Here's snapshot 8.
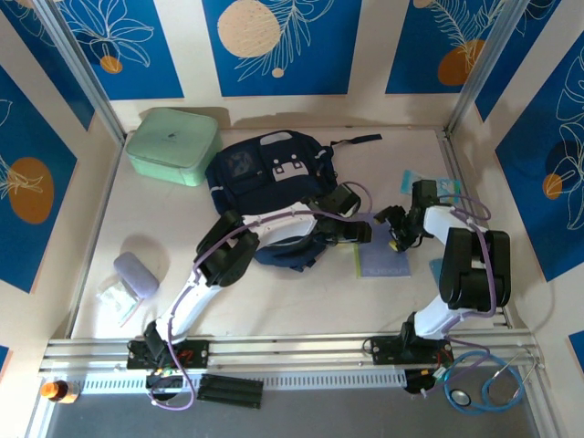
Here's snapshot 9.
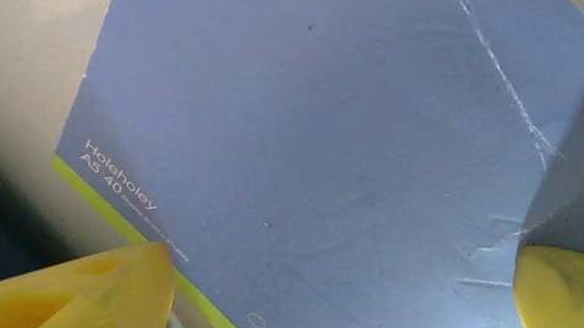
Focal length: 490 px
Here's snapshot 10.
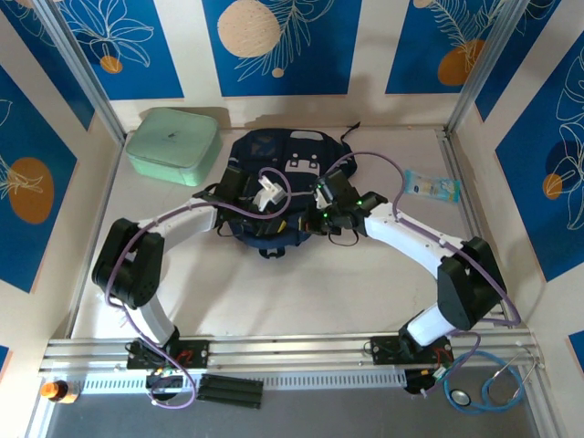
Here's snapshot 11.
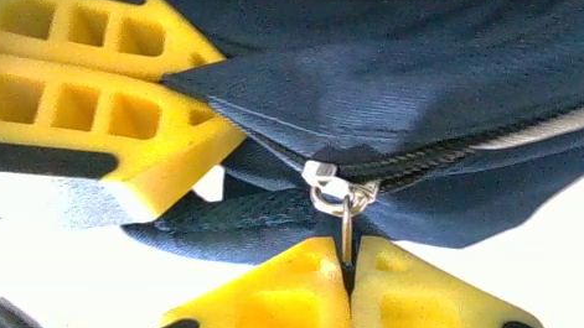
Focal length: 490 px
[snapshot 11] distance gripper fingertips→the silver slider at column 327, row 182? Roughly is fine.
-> 17 mm
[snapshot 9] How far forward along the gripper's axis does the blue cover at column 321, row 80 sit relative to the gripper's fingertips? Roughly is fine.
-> 16 mm
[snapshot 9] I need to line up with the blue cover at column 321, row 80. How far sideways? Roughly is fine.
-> left: 6 mm
